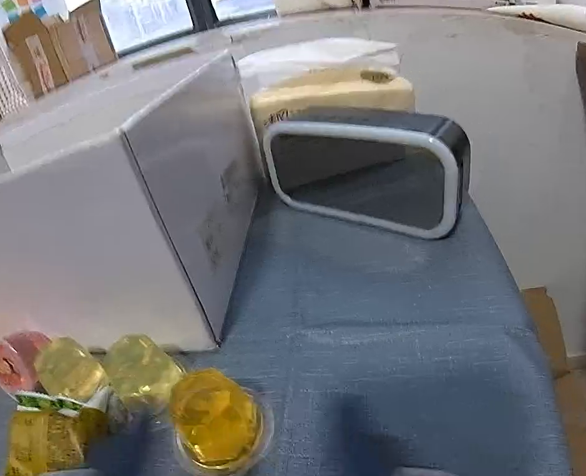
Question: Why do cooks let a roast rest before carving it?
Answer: Resting helps the meat hold on to its juices when it is sliced.

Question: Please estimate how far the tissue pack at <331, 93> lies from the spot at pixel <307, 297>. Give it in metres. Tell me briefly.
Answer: 0.169m or so.

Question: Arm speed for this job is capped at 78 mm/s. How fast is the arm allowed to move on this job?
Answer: At most 78 mm/s

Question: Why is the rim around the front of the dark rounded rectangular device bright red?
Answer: It's not red; it's light grey.

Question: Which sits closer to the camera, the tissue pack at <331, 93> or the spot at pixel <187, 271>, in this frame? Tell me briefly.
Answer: Going with the spot at pixel <187, 271>.

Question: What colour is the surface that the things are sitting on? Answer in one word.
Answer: Blue

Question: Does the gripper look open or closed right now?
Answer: It looks open.

